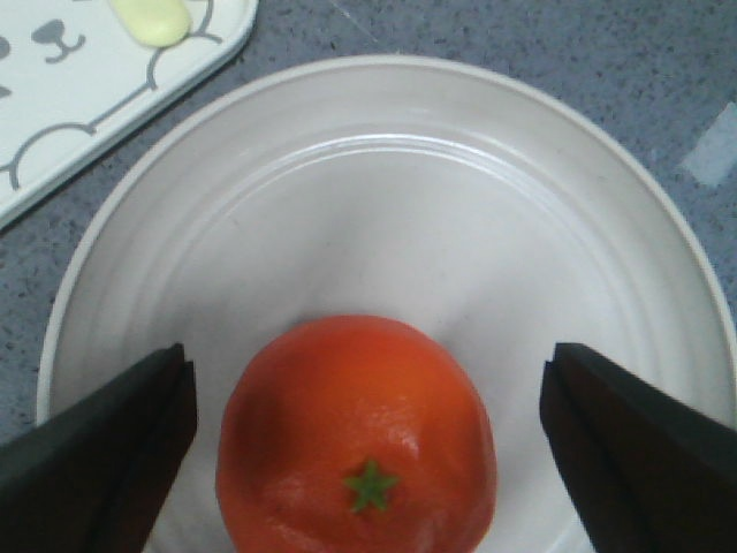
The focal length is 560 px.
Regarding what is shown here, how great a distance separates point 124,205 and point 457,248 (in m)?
0.108

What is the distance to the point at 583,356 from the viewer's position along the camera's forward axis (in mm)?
98

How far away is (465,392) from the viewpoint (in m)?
0.135

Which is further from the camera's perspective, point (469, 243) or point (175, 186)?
point (469, 243)

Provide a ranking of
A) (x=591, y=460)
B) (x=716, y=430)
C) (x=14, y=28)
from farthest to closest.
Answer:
(x=14, y=28), (x=591, y=460), (x=716, y=430)

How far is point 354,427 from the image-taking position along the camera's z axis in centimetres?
12.0

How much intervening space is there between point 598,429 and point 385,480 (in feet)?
0.153

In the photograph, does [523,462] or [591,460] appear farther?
[523,462]

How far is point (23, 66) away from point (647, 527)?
22.4 centimetres

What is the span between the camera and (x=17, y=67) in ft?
0.651

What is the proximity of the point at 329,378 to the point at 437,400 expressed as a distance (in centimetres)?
2.4

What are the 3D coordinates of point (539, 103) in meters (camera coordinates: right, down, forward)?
(0.056, -0.049, 0.188)

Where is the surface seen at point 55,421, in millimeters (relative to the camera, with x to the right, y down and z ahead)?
(-42, 23, 76)

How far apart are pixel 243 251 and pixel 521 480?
11.5cm

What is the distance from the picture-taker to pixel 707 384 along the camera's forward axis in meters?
0.172

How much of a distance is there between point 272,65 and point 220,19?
2.4cm

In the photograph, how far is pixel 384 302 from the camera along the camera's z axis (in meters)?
0.190

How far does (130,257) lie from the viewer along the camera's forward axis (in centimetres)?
16.9

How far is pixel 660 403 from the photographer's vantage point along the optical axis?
0.265ft

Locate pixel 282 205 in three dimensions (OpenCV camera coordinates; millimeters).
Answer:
(-30, -16, 194)

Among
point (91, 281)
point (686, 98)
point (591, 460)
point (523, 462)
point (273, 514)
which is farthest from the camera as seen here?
point (686, 98)

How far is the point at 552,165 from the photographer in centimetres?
19.5

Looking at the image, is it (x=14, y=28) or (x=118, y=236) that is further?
(x=14, y=28)
